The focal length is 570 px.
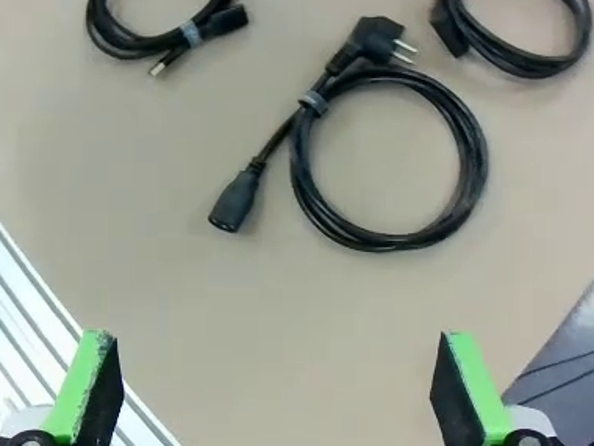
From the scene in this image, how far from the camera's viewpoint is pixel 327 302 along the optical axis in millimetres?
402

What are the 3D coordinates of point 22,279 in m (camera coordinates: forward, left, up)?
(0.557, 0.294, -0.063)

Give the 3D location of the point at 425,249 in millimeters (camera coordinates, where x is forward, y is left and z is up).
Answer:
(409, -95, -20)

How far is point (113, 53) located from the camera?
44.5cm

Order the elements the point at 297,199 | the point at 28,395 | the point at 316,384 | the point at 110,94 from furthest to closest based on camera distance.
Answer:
the point at 28,395
the point at 110,94
the point at 297,199
the point at 316,384

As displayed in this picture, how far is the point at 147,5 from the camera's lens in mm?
467

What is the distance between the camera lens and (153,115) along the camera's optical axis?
1.444 feet

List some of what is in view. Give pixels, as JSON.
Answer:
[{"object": "cables", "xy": [308, 108]}]

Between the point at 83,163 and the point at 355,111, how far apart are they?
0.222 m

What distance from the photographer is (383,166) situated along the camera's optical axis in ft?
1.397

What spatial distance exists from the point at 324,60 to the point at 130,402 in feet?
1.226

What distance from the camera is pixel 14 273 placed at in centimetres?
55.9

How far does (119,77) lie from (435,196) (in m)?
0.276

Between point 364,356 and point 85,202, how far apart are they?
244 mm

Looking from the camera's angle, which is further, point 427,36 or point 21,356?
point 21,356

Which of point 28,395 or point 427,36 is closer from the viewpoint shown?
point 427,36

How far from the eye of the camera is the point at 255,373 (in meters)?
0.391

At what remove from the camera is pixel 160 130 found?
0.437 metres
